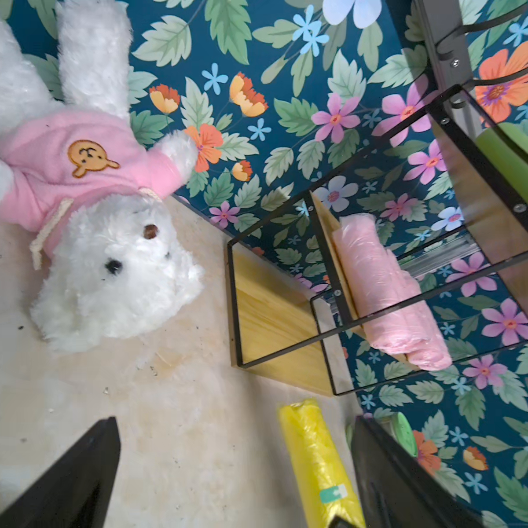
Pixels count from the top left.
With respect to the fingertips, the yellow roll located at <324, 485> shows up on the right side of the frame.
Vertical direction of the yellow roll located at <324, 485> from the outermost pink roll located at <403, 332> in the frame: down
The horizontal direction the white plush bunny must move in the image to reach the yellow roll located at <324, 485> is right.
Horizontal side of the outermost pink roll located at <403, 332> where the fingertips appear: left
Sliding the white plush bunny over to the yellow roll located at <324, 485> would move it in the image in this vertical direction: down.
